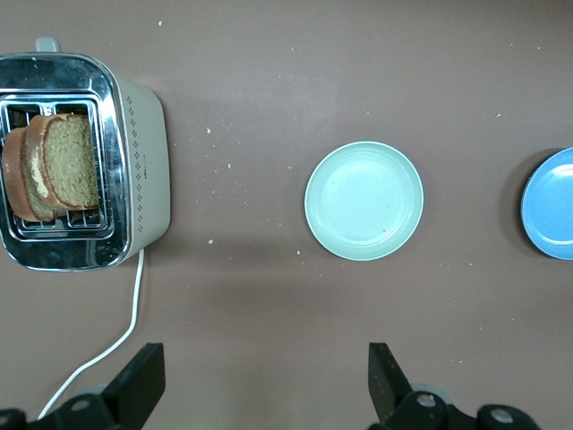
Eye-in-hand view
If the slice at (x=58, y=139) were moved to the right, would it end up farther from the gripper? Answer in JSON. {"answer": false}
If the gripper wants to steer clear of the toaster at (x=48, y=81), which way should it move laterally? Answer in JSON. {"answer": "right"}
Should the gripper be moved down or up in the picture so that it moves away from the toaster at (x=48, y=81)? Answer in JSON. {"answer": "down"}
